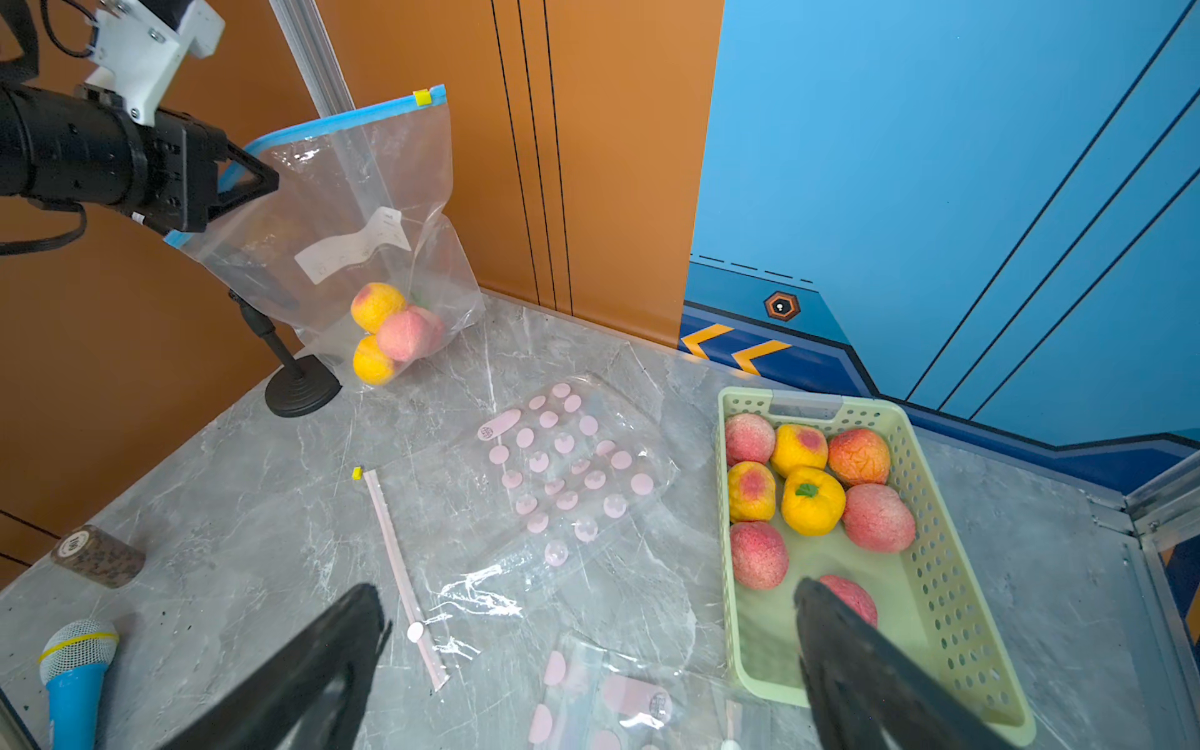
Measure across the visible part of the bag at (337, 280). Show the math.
Physical span ≈ 28.5 cm
Opposite edges: (294, 126), (367, 385)
Span in the image = sqrt((367 - 294)^2 + (385 - 126)^2) = 269 px
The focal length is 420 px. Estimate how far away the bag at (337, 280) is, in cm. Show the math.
Depth = focal length * physical span / span in the image = 420 * 28.5 / 269 = 44.5 cm
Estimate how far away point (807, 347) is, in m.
0.60
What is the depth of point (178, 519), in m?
0.54
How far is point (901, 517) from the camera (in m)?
0.43
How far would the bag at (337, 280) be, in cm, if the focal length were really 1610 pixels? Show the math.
Depth = focal length * physical span / span in the image = 1610 * 28.5 / 269 = 170.6 cm
